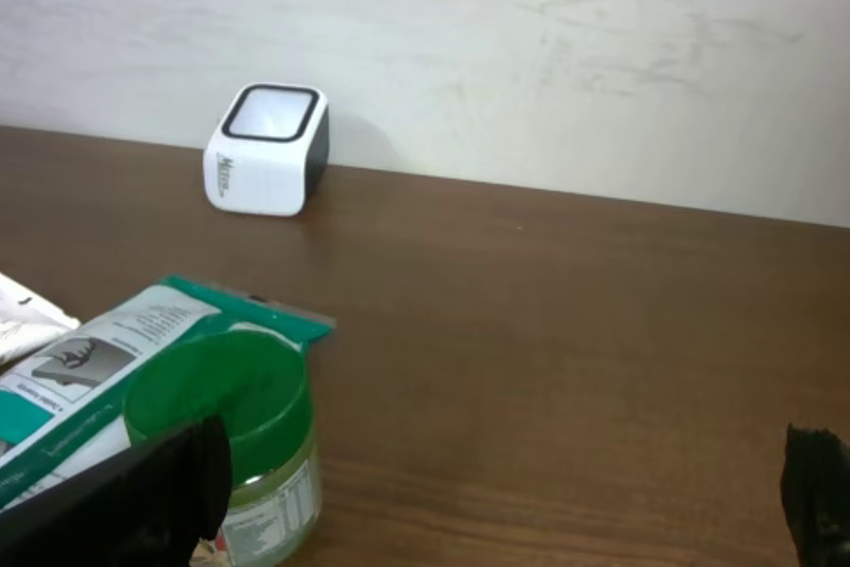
Query: With respect to the gripper, is the pale green plastic packet located on the left or on the right?
Result: left
Query: How should I move, left or right, to get my gripper in line with the jar?
Result: left
Query: Estimate depth: the jar. Give it in mm. Digits only.
Result: 225
